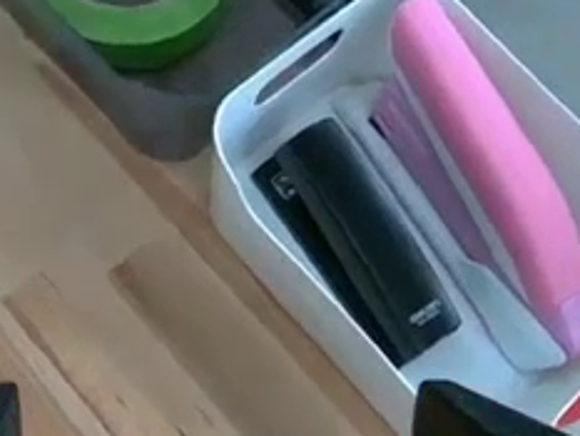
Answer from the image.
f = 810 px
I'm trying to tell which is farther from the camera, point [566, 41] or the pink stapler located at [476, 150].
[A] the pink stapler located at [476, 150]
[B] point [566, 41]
B
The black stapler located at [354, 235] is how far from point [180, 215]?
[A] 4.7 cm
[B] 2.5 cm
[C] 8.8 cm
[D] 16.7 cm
C
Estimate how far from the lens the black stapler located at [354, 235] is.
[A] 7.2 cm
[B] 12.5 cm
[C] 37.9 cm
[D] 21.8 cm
C
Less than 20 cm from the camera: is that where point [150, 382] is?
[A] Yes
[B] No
B
